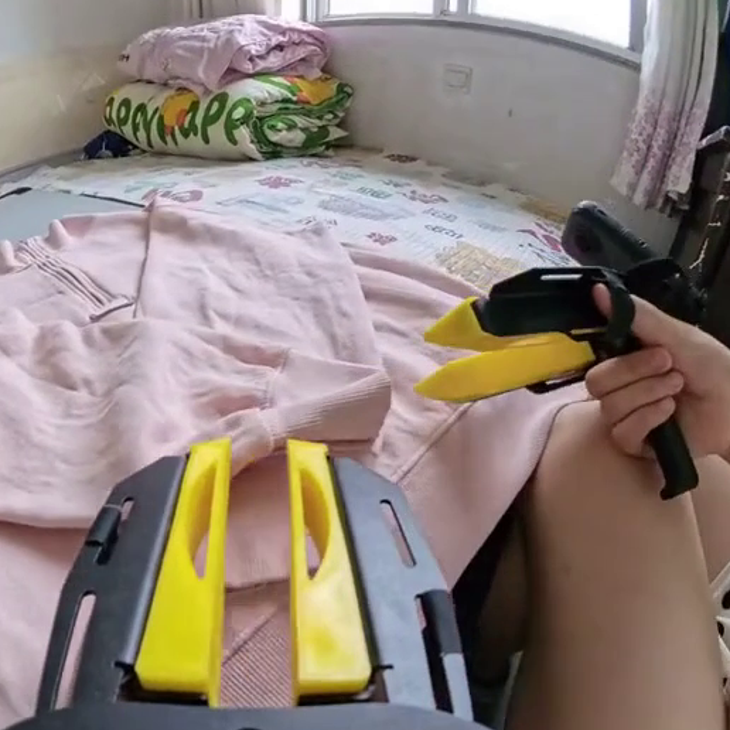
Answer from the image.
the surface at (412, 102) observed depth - 1950 millimeters
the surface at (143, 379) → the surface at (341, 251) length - 410 millimeters
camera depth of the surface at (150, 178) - 1417 millimeters
